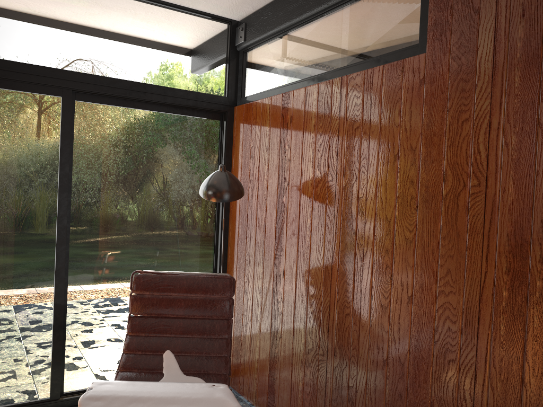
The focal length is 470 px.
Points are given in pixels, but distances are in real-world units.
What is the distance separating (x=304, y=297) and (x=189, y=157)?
4.30 feet

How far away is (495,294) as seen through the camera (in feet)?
5.38

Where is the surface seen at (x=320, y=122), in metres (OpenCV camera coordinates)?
(0.26, -0.43, 2.51)

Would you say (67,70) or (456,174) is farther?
(67,70)

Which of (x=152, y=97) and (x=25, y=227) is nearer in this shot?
(x=25, y=227)

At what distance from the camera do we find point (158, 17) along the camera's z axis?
306 centimetres

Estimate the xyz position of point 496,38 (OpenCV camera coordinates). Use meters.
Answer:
(0.80, -0.59, 1.67)

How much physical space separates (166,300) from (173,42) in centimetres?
169

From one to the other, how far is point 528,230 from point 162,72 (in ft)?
7.84

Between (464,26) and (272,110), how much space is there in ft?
4.45

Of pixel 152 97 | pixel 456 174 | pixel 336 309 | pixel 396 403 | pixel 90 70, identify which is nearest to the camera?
pixel 456 174

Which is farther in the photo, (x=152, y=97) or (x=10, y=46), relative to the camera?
(x=152, y=97)

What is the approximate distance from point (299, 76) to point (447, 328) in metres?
1.63

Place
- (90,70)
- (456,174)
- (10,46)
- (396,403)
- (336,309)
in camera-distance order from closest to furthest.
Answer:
(456,174)
(396,403)
(336,309)
(10,46)
(90,70)

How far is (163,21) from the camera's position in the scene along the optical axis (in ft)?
10.1

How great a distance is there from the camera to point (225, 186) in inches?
103

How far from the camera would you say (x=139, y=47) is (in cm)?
300

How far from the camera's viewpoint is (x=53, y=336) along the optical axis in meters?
2.80

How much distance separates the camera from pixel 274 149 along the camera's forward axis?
114 inches

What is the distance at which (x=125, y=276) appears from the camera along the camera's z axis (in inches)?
121

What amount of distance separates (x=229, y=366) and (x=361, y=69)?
166 centimetres

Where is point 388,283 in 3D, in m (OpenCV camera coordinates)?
(0.51, 0.35, 2.06)

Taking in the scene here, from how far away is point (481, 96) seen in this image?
171 centimetres
